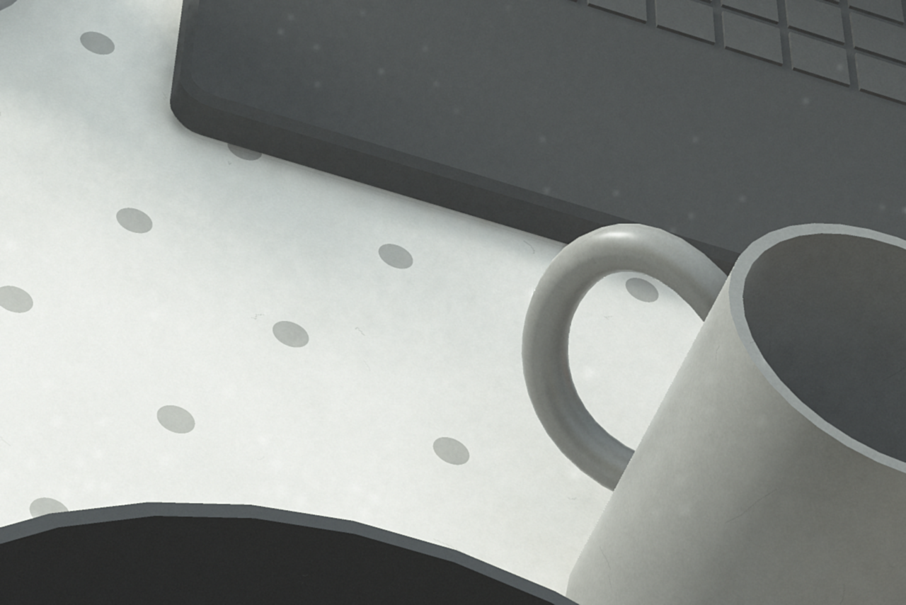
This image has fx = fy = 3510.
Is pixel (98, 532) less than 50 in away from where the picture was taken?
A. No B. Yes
B. Yes
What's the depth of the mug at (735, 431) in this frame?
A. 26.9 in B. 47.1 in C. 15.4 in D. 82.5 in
A. 26.9 in
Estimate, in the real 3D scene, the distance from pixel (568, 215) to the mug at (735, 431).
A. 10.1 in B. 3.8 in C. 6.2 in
C. 6.2 in
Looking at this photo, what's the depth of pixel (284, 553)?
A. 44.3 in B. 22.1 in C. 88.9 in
B. 22.1 in
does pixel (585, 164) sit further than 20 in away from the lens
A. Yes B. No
A. Yes
